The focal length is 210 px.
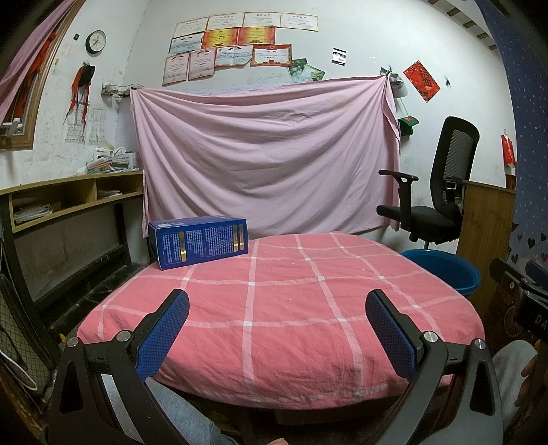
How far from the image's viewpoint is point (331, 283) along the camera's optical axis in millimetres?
289

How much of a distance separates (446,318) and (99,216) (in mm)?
1663

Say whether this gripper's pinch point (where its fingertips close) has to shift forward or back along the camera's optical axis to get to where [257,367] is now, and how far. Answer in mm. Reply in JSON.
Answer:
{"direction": "forward", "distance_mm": 33}

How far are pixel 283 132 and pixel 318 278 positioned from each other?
106.7 cm

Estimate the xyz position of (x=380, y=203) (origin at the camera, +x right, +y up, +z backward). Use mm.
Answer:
(726, 195, -1324)

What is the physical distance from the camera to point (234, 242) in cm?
40.4

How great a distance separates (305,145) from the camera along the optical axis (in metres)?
1.181

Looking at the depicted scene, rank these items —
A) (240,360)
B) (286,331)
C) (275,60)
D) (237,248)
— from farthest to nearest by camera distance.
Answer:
(275,60) > (237,248) > (286,331) > (240,360)

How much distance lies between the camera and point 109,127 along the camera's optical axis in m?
1.021

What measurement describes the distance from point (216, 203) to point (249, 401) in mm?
1159

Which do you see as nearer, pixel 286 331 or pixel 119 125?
pixel 286 331

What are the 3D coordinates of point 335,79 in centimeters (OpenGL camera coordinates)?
(40.1, 100.3, -108.8)

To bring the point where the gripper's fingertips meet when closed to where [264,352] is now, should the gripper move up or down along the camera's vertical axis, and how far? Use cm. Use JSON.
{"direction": "down", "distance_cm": 7.9}

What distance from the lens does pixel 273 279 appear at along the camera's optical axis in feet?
1.020

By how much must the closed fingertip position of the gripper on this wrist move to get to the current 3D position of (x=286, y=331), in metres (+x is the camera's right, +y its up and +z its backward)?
(0.012, -0.067, -0.066)

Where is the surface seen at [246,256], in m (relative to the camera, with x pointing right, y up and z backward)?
(-0.056, -0.050, -0.405)

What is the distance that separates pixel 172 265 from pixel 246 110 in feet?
3.622

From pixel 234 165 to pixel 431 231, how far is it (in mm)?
1099

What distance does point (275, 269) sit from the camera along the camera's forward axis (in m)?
0.350

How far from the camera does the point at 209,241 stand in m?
0.370

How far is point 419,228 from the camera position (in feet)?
2.609

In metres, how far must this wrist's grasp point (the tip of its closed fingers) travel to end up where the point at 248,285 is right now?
0.175

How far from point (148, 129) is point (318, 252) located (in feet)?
4.313

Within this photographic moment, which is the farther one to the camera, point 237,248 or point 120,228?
point 120,228

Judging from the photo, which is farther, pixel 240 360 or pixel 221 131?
pixel 221 131

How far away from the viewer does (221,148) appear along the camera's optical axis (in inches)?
45.01

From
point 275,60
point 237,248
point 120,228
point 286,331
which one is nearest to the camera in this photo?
point 286,331
